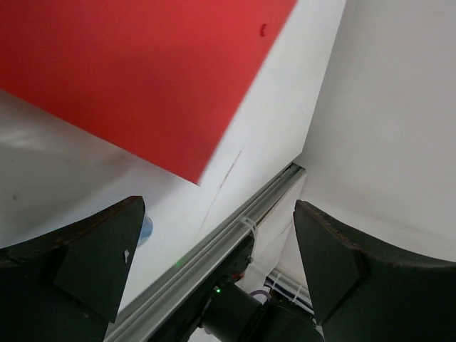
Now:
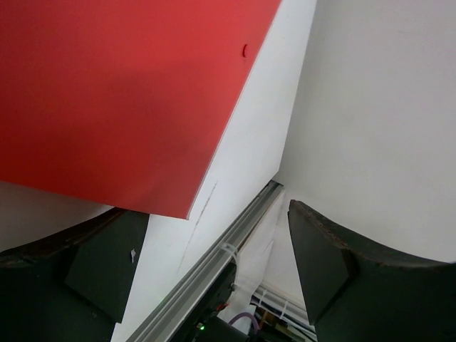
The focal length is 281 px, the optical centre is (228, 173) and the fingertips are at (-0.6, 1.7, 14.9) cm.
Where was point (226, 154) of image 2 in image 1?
[251, 122]
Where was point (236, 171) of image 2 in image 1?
[260, 143]
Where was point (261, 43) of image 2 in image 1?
[284, 22]
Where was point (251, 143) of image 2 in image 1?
[276, 117]
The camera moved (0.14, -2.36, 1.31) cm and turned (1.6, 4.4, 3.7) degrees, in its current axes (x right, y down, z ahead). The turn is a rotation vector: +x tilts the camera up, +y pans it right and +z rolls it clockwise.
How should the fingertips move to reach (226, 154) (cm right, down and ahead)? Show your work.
In image 1: (251, 122)
Lens distortion: small
With the camera's turn undone = (251, 122) rotated by (-1.6, -4.4, -3.7) degrees = (226, 130)
Parallax in y = 130 - 154 = -24 px
Pixels from centre = 130 - 173 = -43 px
Depth = (focal length * move down - pixels from centre * move ahead) / parallax = (281 * (-2.36) - (-43) * 1.31) / (-24) = (-663.16 - (-56.33)) / (-24) = -606.83 / (-24) = 25.3 cm
Right of the camera = (x - centre x) * depth / focal length = (226 - 228) * 25.3 / 281 = -0.2 cm
Down from the camera = (y - centre y) * depth / focal length = (154 - 173) * 25.3 / 281 = -1.7 cm
From the fingertips = (right, down, depth) - fingertips = (-0.2, -1.7, 25.3) - (-0.6, 1.7, 14.9) = (0.4, -3.4, 10.4) cm
Between the fingers? no
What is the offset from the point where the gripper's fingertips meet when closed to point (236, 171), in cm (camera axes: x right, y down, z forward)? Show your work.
In image 1: (260, 143)
Lens distortion: small
With the camera's turn undone = (260, 143) rotated by (-1.6, -4.4, -3.7) degrees = (237, 150)
Parallax in y = 150 - 171 = -21 px
Pixels from centre = 150 - 173 = -23 px
Depth = (focal length * move down - pixels from centre * move ahead) / parallax = (281 * (-2.36) - (-23) * 1.31) / (-21) = (-663.16 - (-30.13)) / (-21) = -633.03 / (-21) = 30.1 cm
Right of the camera = (x - centre x) * depth / focal length = (236 - 228) * 30.1 / 281 = 0.9 cm
Down from the camera = (y - centre y) * depth / focal length = (171 - 173) * 30.1 / 281 = -0.2 cm
From the fingertips = (right, down, depth) - fingertips = (0.9, -0.2, 30.1) - (-0.6, 1.7, 14.9) = (1.5, -1.9, 15.2) cm
Between the fingers? no
